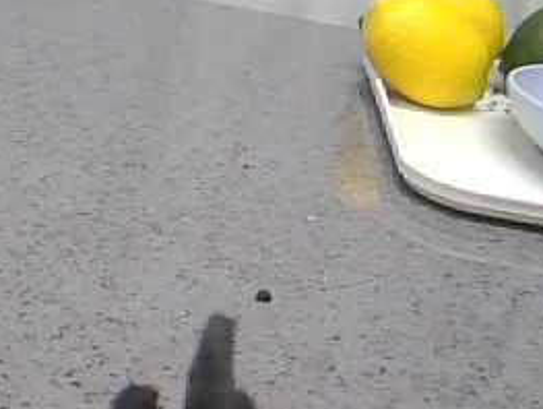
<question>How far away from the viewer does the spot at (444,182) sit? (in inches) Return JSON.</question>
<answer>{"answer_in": 17.5}</answer>
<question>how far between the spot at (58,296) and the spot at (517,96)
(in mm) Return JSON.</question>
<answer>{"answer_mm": 292}</answer>
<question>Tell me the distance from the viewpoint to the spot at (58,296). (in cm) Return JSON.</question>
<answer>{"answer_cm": 31.5}</answer>
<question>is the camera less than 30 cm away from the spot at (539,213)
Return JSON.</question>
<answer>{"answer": false}</answer>
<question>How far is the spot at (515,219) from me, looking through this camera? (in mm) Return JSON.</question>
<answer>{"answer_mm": 451}</answer>
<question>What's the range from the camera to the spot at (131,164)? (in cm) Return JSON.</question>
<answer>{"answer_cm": 43.2}</answer>
